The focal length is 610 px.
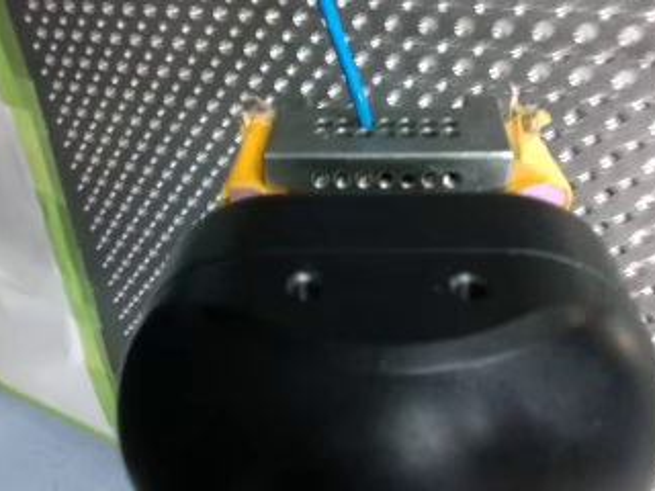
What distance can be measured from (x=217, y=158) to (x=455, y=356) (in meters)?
0.404

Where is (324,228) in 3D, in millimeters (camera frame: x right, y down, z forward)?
(0, -2, 85)

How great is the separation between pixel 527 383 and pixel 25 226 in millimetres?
667

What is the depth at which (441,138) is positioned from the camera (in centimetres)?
12.2

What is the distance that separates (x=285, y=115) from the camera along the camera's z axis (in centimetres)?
13.3

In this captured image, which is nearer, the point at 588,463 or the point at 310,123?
the point at 588,463

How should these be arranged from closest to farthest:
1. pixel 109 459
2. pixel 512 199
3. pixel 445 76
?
pixel 512 199 → pixel 445 76 → pixel 109 459

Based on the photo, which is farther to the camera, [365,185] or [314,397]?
[365,185]

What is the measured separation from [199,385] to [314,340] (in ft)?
0.050

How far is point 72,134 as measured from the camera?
530 mm

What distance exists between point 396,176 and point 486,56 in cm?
22.3

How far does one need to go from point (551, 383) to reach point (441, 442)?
1.5cm

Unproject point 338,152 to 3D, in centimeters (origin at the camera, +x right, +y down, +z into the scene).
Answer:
(0.2, -1.8, 11.9)

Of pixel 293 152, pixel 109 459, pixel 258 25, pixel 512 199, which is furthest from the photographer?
pixel 109 459

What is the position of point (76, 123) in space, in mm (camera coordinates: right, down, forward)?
(-205, -100, 520)

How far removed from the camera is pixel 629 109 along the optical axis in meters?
0.290

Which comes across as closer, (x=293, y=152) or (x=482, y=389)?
(x=482, y=389)

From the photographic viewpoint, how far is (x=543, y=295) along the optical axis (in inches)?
2.84

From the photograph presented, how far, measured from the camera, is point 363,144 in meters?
0.121

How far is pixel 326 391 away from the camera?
66 millimetres

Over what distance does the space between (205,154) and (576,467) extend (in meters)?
0.416

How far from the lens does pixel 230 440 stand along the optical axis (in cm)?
7.0

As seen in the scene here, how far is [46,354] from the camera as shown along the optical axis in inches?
30.19
